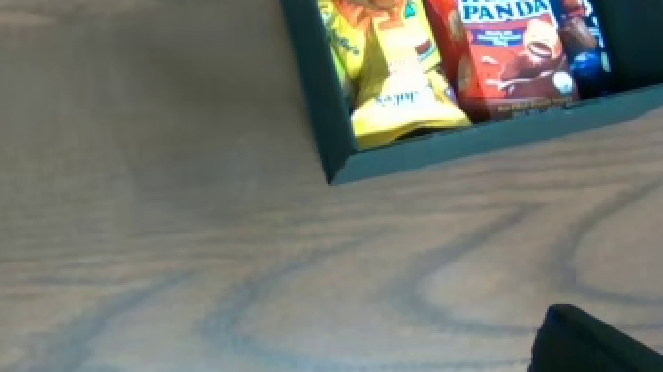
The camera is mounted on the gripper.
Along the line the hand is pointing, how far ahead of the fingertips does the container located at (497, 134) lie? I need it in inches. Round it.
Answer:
~9 inches.
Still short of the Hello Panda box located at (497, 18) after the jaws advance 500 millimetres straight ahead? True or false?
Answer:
False.
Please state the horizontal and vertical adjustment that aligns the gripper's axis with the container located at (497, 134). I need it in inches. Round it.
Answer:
Right 5 inches, down 3 inches.
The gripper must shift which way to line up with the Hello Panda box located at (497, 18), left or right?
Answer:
Right.
